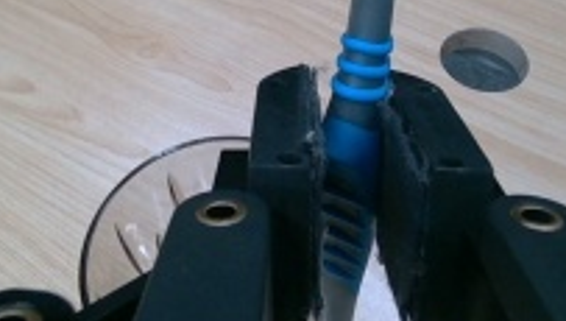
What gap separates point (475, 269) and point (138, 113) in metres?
0.273

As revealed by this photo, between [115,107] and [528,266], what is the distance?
0.294m

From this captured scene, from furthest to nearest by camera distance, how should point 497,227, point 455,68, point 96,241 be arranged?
point 455,68 → point 96,241 → point 497,227

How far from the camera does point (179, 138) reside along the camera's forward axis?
31.9 cm

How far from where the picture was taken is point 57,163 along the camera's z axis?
313 mm

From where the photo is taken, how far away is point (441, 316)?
0.273 ft

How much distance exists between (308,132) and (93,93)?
27.6cm

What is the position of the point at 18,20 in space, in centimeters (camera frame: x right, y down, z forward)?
(-16.5, -8.7, 37.2)

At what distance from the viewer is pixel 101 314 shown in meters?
0.070

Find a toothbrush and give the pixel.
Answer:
(361,46)

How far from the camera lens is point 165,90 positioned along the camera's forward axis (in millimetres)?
337

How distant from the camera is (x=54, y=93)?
0.339 m

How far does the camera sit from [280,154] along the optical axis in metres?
0.082

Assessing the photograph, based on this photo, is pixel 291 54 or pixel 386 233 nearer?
pixel 386 233

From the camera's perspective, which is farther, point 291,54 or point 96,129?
point 291,54

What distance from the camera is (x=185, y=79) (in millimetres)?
341

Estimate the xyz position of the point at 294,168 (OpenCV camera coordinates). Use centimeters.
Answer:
(0.1, 0.1, 7.9)
